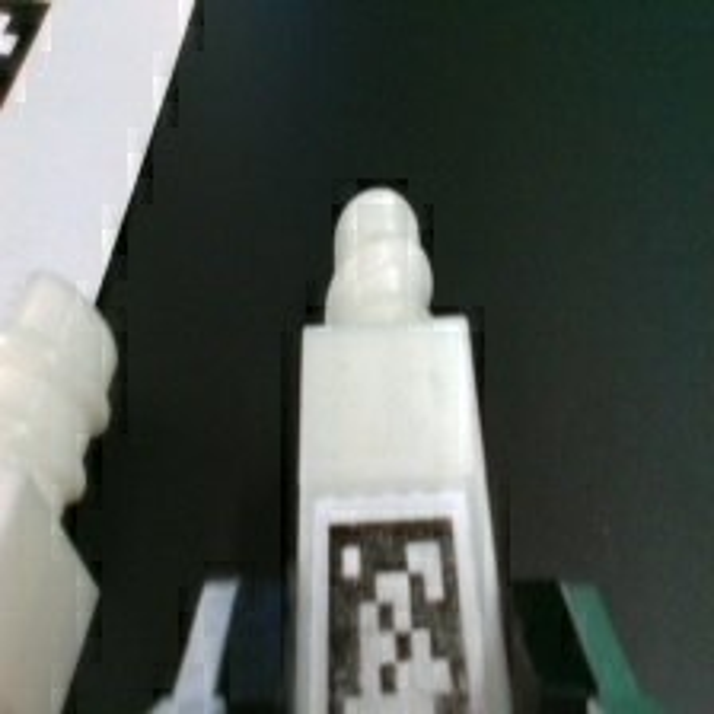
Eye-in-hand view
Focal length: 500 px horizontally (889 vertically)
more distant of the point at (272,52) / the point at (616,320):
The point at (272,52)
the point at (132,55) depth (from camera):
17.2 cm
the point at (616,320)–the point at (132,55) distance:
15.9 cm
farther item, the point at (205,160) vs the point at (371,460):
The point at (205,160)
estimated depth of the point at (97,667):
10.4 cm
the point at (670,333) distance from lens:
13.4 cm
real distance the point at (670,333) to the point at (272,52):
13.2 cm
